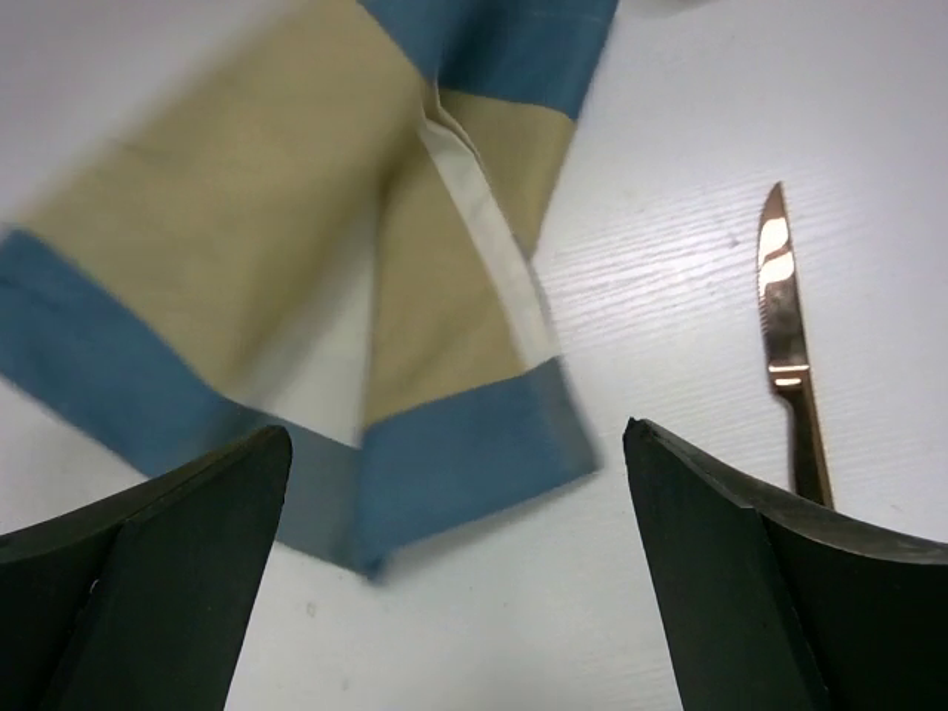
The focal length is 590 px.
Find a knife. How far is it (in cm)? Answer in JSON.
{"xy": [781, 319], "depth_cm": 31.2}
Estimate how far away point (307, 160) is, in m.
0.31
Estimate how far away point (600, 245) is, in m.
0.34
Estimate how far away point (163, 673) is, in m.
0.09
